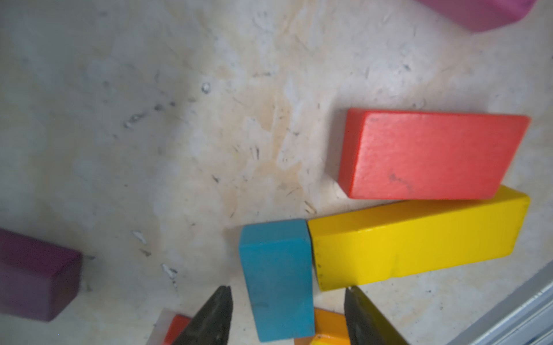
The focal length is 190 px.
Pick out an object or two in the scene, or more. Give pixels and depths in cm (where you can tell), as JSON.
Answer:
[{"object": "purple block", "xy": [35, 275]}, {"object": "yellow block", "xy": [412, 241], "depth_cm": 7.9}]

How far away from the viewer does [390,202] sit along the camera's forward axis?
0.087m

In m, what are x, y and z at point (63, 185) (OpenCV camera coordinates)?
(-0.085, 0.002, 0.075)

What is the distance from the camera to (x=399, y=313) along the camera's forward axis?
0.119 meters

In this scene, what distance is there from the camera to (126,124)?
6.8 centimetres

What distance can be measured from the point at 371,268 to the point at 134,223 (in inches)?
4.07

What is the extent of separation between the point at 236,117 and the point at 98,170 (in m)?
0.057

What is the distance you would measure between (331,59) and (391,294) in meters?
0.119

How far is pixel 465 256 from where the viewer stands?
84 millimetres

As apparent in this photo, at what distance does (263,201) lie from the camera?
84mm

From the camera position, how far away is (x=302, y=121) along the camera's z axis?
0.236 feet

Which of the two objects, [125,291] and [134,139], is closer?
[134,139]

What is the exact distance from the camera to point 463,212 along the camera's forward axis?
0.076 m

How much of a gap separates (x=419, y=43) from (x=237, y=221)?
0.302ft

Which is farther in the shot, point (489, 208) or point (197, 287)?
point (197, 287)

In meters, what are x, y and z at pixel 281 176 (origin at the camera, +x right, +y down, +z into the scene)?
(0.000, -0.002, 0.080)

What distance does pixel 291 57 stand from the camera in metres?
0.064
